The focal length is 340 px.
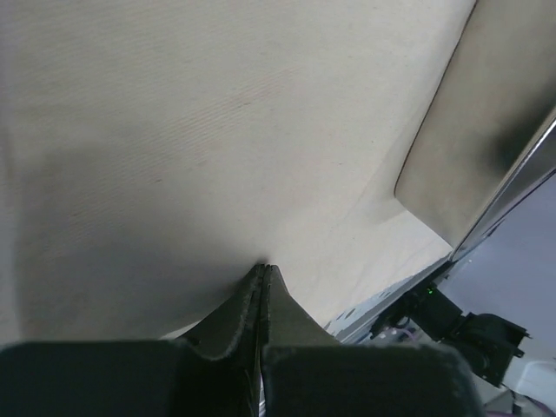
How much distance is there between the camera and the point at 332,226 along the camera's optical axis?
0.534 feet

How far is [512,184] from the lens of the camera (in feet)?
0.484

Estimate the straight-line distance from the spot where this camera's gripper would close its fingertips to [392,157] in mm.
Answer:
79

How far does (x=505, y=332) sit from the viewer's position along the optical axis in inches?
17.92

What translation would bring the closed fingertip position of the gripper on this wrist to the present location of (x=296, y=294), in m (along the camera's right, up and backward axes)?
(0.015, -0.021, -0.040)

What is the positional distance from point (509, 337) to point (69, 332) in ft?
1.725

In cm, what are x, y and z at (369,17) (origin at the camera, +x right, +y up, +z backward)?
(2.4, 5.5, -9.5)

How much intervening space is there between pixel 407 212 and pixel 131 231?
0.192 meters

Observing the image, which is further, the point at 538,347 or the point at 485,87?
the point at 538,347

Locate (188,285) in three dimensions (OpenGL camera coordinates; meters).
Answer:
(-0.032, -0.025, -0.114)

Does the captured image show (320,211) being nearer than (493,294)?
Yes

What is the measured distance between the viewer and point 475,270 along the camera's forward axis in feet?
2.468

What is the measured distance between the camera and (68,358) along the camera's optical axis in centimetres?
3.2

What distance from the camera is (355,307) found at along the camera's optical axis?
32.8cm

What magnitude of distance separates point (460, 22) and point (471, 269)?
75.3 centimetres

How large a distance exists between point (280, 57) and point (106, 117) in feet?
0.140

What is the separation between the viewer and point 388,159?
15.9 cm

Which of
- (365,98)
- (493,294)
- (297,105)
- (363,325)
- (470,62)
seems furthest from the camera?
(493,294)

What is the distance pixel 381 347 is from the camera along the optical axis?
0.034 meters

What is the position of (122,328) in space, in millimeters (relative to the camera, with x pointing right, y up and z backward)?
(-50, -37, -104)

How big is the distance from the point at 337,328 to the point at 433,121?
23.7cm

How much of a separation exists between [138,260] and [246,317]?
3.3cm

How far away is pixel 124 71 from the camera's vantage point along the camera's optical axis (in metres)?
0.061

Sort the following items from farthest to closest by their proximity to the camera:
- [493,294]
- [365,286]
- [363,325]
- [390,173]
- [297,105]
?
1. [493,294]
2. [363,325]
3. [365,286]
4. [390,173]
5. [297,105]

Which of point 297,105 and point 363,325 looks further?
point 363,325

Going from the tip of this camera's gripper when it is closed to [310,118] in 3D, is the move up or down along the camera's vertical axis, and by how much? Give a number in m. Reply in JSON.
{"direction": "up", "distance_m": 0.053}

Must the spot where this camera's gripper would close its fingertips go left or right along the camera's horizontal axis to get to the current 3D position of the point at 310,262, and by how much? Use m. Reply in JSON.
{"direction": "right", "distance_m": 0.022}
